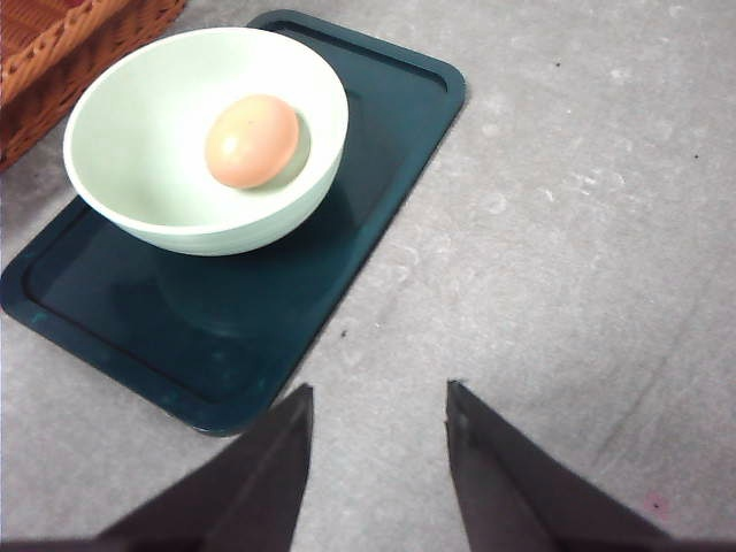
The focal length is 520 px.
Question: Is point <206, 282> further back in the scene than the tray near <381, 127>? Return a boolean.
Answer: False

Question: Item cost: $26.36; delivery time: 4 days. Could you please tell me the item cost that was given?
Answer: $26.36

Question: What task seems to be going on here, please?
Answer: It may be a pick-and-place task, though the photo alone doesn't make the exact goal clear.

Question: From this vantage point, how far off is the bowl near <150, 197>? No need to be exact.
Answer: It's about 270 mm away.

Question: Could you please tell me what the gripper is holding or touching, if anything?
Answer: The gripper is open and isn't holding or touching anything.

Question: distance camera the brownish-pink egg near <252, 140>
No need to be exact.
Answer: It's about 266 mm away.

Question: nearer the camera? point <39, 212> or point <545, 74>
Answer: Should be point <39, 212>.

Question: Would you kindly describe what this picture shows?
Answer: An open dark gripper is above a grey surface, near a dark tray with a pale bowl holding an egg-like object, and part of a brown woven basket is visible in the corner.

